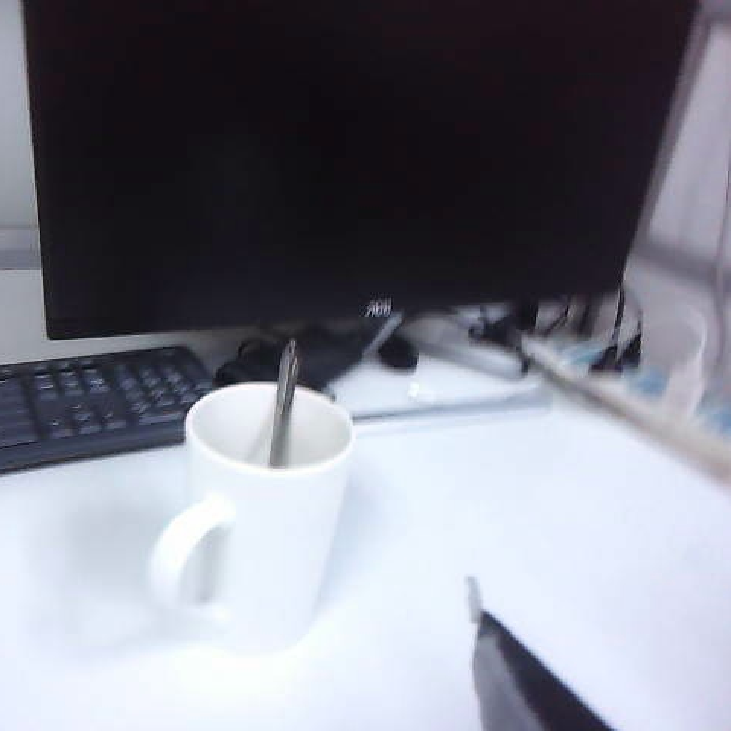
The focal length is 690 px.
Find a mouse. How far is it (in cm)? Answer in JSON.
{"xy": [398, 351], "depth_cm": 70.1}
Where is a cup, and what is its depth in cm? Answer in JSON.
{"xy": [255, 533], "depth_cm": 32.1}
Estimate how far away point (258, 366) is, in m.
0.596
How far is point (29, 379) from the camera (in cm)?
55.6
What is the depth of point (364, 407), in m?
0.616
